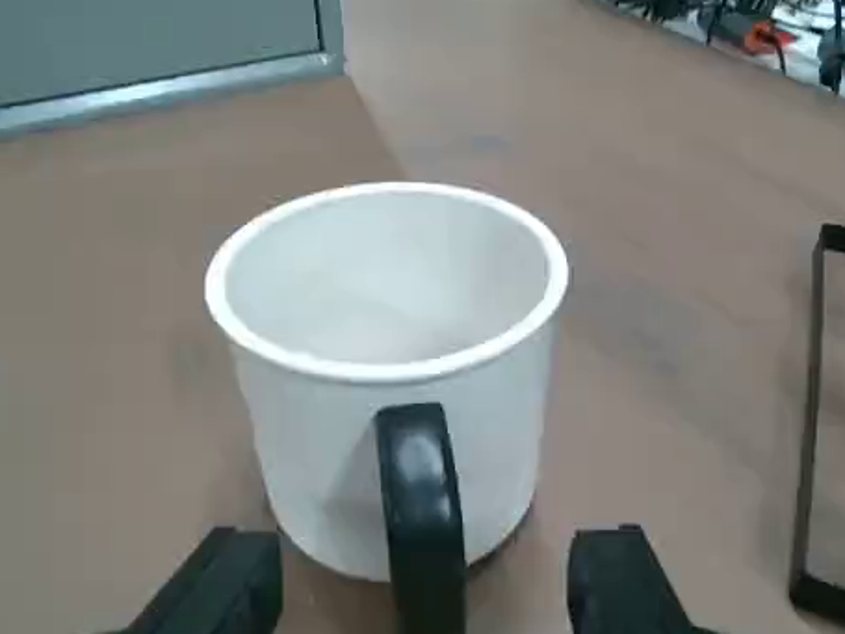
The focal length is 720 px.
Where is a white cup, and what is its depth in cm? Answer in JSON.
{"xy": [385, 313], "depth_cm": 24.9}
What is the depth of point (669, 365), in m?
0.293
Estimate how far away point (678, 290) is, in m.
0.339
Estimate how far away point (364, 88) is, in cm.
57.2
